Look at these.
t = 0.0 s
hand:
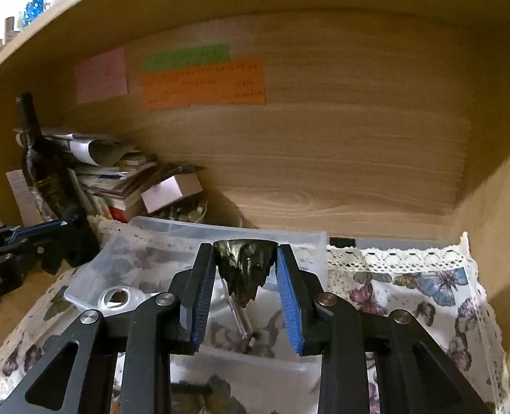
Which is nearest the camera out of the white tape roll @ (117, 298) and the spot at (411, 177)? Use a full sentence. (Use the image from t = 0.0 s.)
When the white tape roll @ (117, 298) and the spot at (411, 177) are compared by distance to the camera, the closer is the white tape roll @ (117, 298).
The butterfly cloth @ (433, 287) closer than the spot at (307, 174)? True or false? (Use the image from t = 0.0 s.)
True
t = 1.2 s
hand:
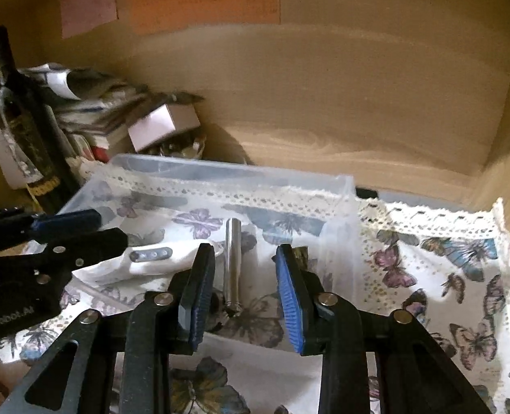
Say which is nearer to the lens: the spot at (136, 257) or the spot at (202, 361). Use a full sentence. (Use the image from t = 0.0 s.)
Of the spot at (136, 257) and the spot at (202, 361), the one in front from the camera's view is the spot at (202, 361).
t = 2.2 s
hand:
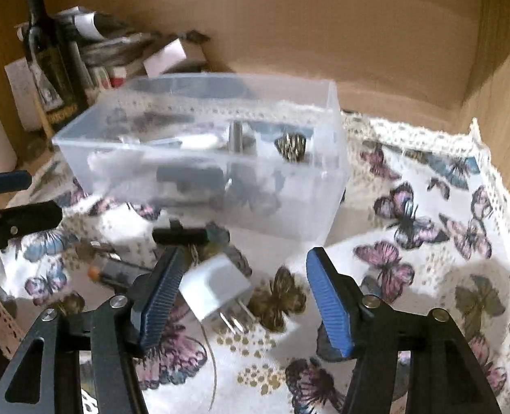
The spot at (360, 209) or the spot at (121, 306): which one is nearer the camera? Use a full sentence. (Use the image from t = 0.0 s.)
Of the spot at (121, 306) and the spot at (360, 209), the one nearer the lens is the spot at (121, 306).
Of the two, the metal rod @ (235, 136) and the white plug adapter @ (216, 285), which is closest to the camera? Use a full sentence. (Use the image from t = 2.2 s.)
Of the metal rod @ (235, 136) and the white plug adapter @ (216, 285), nearest the camera position is the white plug adapter.
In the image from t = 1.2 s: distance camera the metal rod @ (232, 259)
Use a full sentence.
From where the picture was taken, the metal rod @ (232, 259) is about 22.5 cm away.
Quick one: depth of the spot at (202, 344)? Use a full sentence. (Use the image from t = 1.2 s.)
The camera is separated from the spot at (202, 344) by 17.8 cm.
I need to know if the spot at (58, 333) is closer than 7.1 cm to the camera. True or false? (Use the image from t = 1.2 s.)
False
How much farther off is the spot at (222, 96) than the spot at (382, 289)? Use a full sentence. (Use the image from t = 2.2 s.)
From the camera, the spot at (222, 96) is more distant than the spot at (382, 289) by 14.0 cm.
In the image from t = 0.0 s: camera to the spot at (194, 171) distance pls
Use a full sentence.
The image puts the spot at (194, 171) at a depth of 39.9 cm.
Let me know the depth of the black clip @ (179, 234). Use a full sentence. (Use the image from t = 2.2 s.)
The black clip @ (179, 234) appears at a camera distance of 18.7 cm.
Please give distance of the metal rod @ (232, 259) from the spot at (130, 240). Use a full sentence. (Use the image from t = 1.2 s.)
distance from the metal rod @ (232, 259) to the spot at (130, 240) is roughly 12.5 cm
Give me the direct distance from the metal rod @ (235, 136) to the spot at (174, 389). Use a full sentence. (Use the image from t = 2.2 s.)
Between the metal rod @ (235, 136) and the spot at (174, 389), the distance is 24.7 cm.
